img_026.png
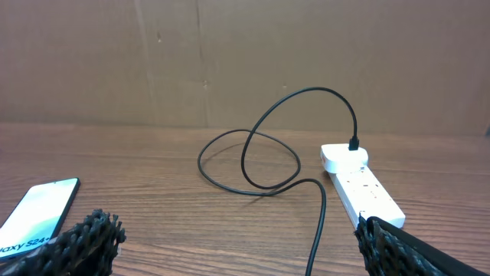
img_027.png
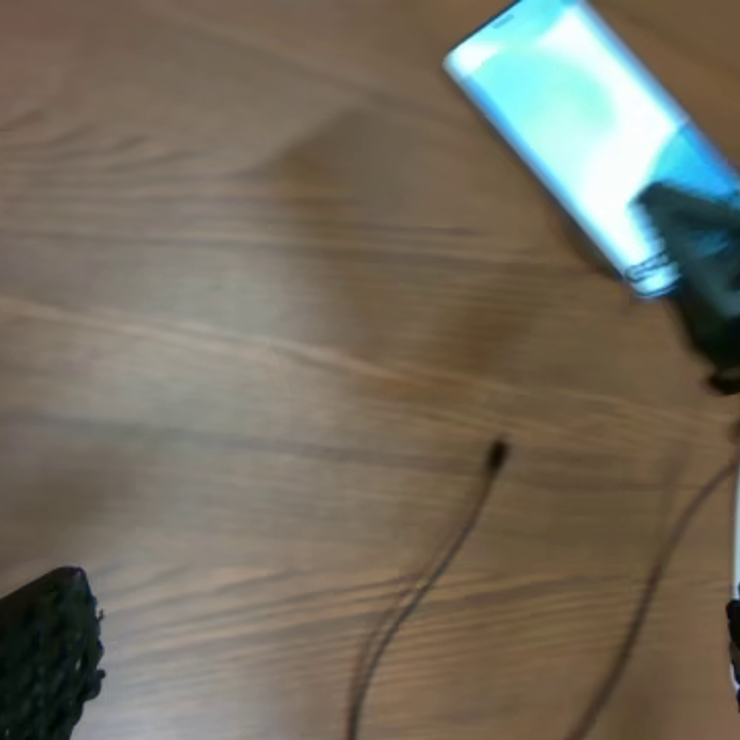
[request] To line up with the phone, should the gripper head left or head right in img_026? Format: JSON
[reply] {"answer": "left"}
